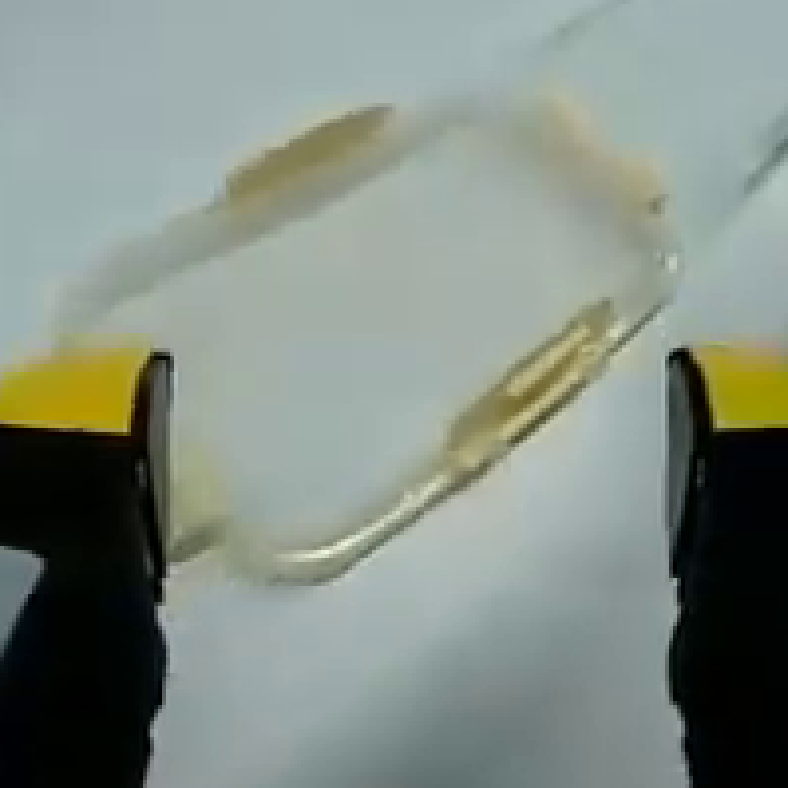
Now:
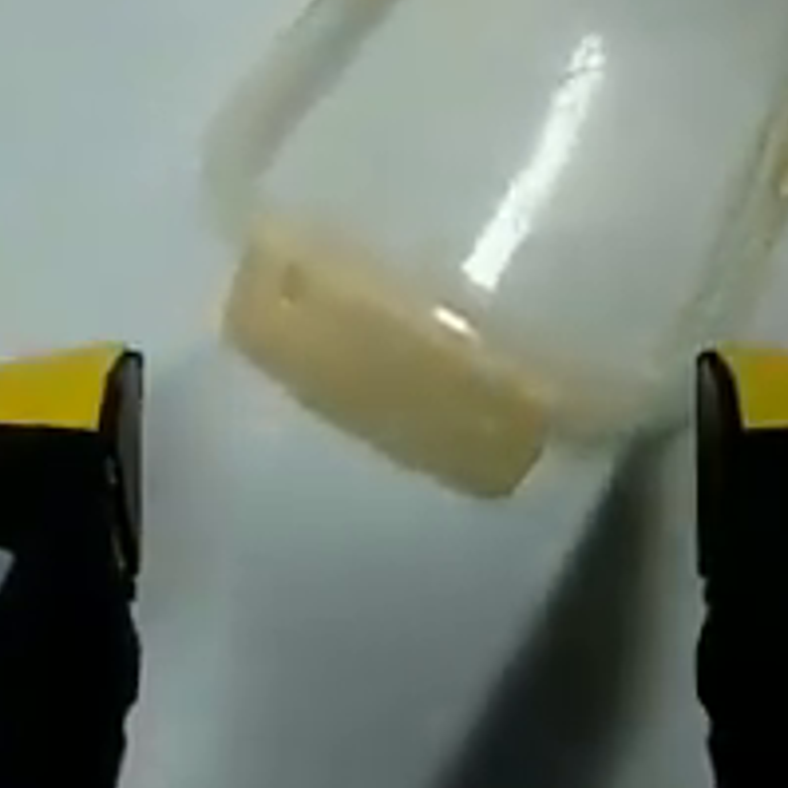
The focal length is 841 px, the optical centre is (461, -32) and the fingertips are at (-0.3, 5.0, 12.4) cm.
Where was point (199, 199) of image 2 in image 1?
[54, 309]
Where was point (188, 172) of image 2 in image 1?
[50, 303]
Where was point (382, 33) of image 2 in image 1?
[222, 262]
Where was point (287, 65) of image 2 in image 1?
[148, 253]
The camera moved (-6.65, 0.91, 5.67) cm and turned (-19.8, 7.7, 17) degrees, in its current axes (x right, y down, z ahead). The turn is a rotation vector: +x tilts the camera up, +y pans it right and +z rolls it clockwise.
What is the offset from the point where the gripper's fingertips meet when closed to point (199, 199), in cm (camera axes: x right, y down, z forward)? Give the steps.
Match in image 1: (54, 309)
Lens distortion: too large to triangulate
Estimated depth: about 15.7 cm
Right of the camera: about -5.2 cm
Down from the camera: about 4.6 cm
Offset = (right, down, depth) - fingertips = (-5.2, 4.6, 15.7) - (-0.3, 5.0, 12.4) = (-4.9, -0.4, 3.3) cm
Is that point where the fingertips would close? no
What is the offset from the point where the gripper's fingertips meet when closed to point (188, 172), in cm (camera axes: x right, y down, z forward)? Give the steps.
Match in image 1: (50, 303)
Lens distortion: too large to triangulate
Estimated depth: about 16.1 cm
Right of the camera: about -5.6 cm
Down from the camera: about 4.1 cm
Offset = (right, down, depth) - fingertips = (-5.6, 4.1, 16.1) - (-0.3, 5.0, 12.4) = (-5.3, -0.9, 3.7) cm
Is that point where the fingertips would close? no
